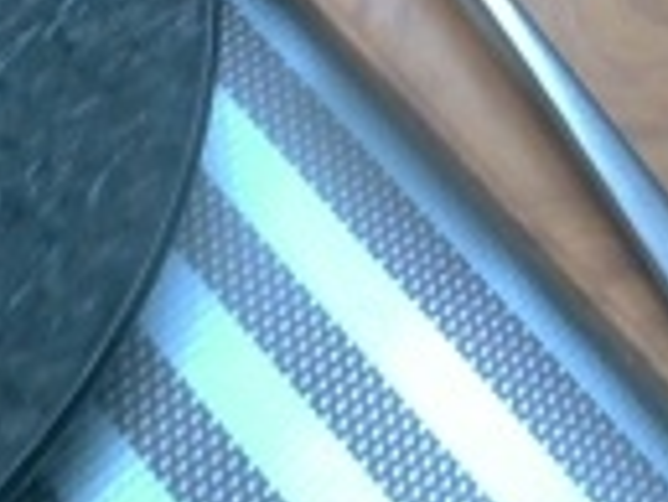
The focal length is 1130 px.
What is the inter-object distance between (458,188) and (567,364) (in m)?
0.032

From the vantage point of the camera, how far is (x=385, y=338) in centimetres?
16.6

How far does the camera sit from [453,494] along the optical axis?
16.1 cm

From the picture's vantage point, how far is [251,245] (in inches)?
6.57

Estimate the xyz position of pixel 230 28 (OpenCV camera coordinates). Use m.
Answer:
(-0.017, -0.036, 0.179)

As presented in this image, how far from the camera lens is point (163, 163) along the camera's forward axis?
5.66 inches

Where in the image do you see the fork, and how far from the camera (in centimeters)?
(551,90), 17.6 centimeters

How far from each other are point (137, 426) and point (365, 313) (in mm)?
37

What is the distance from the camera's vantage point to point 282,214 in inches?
6.69

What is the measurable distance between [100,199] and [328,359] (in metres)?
0.042

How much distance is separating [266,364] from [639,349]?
5.4 cm

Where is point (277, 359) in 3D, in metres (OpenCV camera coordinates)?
(-0.008, 0.015, 0.162)

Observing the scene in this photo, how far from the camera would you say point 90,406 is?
153 millimetres

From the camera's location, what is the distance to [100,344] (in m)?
0.134

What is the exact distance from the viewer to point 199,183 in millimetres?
169
